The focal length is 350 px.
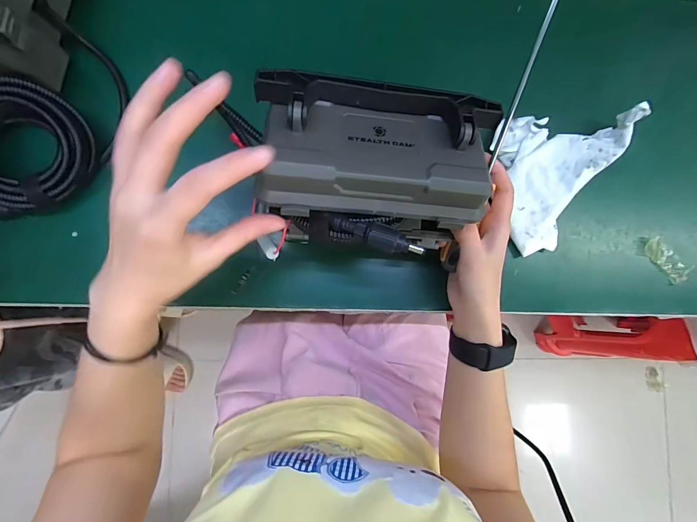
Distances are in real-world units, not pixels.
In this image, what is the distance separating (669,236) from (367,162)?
400 millimetres

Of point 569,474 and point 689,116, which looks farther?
point 569,474

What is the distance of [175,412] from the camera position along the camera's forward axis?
1043mm

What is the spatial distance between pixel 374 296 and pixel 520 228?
17.9 cm

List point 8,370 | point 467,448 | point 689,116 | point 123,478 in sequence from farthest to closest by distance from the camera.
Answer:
point 8,370, point 689,116, point 467,448, point 123,478

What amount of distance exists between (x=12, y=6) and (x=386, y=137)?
331 millimetres

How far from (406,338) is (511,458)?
0.623 ft

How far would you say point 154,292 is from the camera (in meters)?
0.245

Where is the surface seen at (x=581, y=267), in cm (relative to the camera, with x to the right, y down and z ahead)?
(27.5, 0.7, 39.9)

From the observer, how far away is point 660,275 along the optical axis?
0.399 metres

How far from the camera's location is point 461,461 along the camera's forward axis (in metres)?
0.360

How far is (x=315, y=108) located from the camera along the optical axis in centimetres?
25.3

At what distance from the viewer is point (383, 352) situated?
49.1 cm

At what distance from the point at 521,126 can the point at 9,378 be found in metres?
0.823

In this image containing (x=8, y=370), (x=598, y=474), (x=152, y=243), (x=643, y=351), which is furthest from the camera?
(x=598, y=474)

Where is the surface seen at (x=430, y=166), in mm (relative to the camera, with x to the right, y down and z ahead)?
(58, -67, 241)

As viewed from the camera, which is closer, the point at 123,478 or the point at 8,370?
the point at 123,478

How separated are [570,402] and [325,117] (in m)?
1.523

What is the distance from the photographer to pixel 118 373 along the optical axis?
0.279 metres

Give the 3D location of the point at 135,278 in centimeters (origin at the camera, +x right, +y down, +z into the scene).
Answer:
(-14.0, 1.1, 23.3)

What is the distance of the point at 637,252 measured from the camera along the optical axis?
396 millimetres

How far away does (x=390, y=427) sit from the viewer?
0.422 metres

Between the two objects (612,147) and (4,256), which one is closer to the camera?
(612,147)
